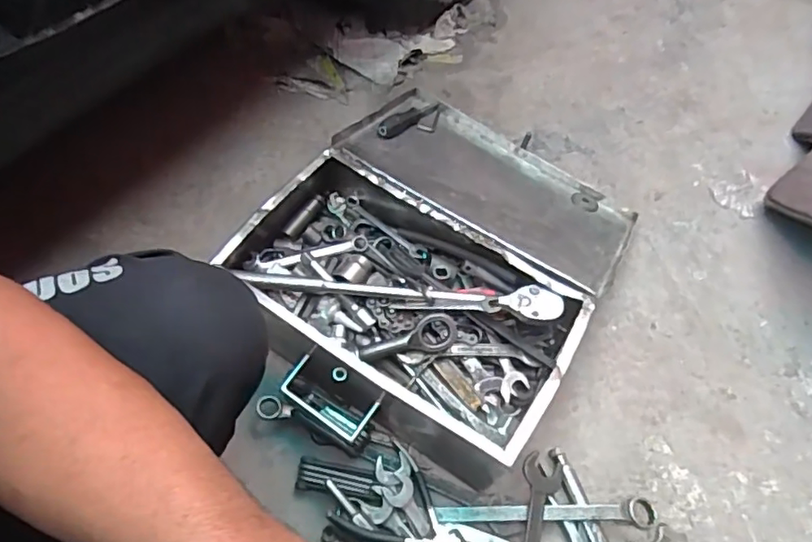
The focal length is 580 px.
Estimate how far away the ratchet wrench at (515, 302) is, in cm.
68.5
